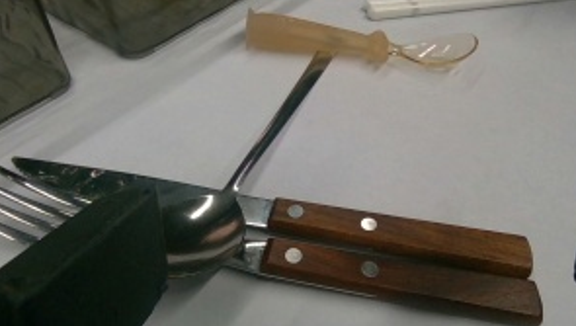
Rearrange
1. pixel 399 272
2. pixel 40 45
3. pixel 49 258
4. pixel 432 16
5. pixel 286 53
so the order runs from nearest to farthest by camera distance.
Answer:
pixel 49 258 < pixel 399 272 < pixel 40 45 < pixel 286 53 < pixel 432 16

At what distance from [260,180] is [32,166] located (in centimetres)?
9.1

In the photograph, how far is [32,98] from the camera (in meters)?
0.199

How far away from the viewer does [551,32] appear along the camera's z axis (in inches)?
10.81

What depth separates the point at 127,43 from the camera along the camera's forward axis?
8.77 inches

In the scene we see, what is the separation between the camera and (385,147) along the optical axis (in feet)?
0.647

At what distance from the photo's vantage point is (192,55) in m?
0.235

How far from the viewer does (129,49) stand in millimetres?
225

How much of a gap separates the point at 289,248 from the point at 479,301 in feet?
0.220

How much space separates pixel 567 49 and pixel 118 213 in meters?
0.295

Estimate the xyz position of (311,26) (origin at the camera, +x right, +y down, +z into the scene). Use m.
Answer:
(0.014, -0.076, 0.237)

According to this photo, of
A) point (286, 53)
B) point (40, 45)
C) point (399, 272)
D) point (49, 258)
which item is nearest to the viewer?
point (49, 258)

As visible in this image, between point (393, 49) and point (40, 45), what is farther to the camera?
point (393, 49)

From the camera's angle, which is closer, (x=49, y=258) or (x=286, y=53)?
(x=49, y=258)

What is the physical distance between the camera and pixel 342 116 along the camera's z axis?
0.210 metres

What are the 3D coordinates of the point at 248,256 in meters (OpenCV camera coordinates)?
(-0.013, 0.033, 0.149)

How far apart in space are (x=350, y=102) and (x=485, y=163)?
7.3 centimetres

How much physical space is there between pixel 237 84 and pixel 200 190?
0.073 metres

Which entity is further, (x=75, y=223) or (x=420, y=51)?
(x=420, y=51)

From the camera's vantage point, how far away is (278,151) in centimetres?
19.2

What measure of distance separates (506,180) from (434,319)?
0.081 m

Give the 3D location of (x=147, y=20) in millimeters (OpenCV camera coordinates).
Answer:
(-70, -71, 221)

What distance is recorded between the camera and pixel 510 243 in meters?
0.148
